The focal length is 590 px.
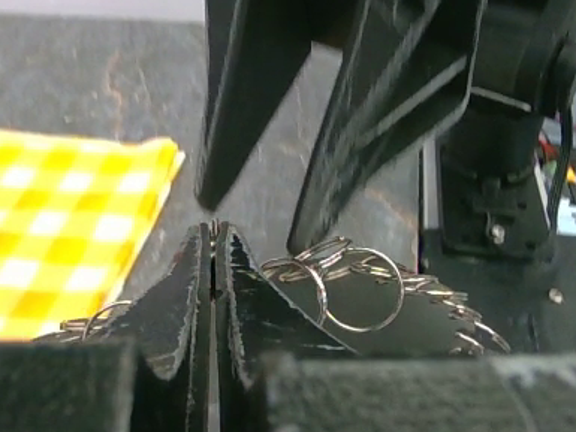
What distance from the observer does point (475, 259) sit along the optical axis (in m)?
0.406

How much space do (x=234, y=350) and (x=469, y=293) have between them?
331 millimetres

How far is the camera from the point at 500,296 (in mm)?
384

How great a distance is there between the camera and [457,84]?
0.196m

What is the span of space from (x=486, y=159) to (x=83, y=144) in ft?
1.077

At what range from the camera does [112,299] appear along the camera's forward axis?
1.230 ft

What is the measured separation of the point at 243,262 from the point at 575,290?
1.073 ft

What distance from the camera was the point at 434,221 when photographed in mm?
434

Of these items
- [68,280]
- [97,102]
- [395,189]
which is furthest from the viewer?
[97,102]

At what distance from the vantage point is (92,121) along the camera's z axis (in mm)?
533

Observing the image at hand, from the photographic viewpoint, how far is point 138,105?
55.4 centimetres

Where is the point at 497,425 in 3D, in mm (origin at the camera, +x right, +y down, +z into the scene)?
(11, 11, 34)

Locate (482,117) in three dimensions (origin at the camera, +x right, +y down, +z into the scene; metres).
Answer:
(0.133, -0.069, 0.416)

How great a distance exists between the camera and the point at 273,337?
0.276 feet

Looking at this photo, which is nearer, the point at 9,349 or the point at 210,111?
the point at 9,349

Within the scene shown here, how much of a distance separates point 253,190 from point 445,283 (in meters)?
0.158

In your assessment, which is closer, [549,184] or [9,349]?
[9,349]

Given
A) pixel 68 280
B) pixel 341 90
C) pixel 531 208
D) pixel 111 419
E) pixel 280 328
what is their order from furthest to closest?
pixel 531 208 > pixel 68 280 > pixel 341 90 > pixel 280 328 > pixel 111 419

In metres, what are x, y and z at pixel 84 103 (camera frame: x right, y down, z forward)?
(-0.201, -0.111, 0.557)

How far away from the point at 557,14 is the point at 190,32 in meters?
0.433

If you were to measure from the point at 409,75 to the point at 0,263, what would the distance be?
1.063ft

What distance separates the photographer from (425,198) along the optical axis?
1.484 ft
